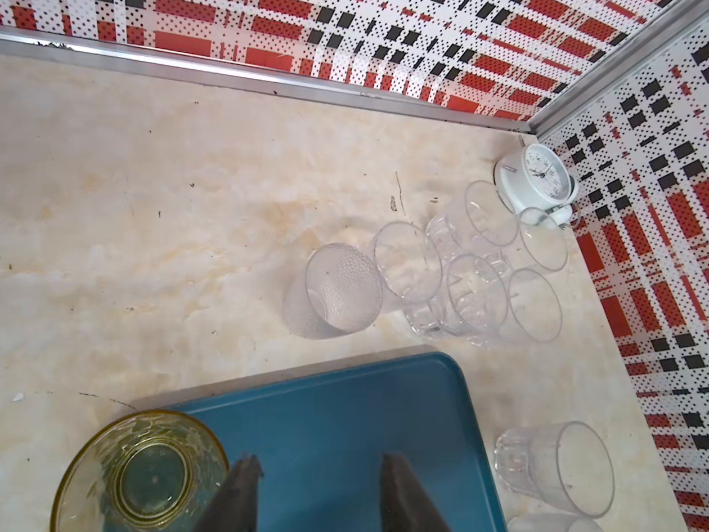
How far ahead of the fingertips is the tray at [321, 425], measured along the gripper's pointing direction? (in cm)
20.8
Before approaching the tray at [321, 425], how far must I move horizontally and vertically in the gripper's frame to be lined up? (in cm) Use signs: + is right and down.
0.4, 22.2
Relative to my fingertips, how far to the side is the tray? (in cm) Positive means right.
0.4
